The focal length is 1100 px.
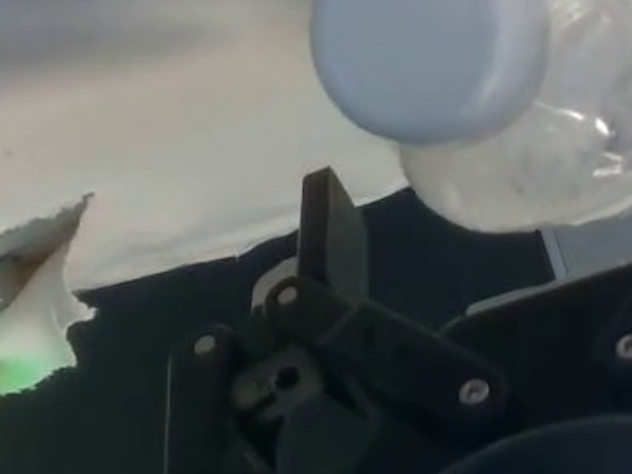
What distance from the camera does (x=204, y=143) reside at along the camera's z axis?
398 millimetres

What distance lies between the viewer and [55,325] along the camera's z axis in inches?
22.04

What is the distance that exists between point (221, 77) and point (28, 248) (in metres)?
0.29

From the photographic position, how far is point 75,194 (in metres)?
0.41

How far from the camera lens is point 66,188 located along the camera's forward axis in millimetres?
401

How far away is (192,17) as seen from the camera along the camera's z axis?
23.9cm

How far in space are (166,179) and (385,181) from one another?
335mm

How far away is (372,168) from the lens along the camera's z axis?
0.67 metres

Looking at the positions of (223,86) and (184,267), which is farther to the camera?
(184,267)

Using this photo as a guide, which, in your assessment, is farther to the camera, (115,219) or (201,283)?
(201,283)

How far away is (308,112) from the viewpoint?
1.318 ft

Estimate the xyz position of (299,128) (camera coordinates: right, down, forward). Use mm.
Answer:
(-6, -42, 433)

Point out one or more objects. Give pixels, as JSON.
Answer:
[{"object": "bottle", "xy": [585, 86]}]

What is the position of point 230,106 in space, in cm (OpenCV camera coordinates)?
(-2.6, -4.0, 34.6)

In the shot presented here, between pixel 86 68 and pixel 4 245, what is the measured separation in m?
0.29

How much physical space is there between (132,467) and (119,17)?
84.5cm

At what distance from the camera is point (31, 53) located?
9.11 inches

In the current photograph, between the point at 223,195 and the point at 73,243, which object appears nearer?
the point at 73,243
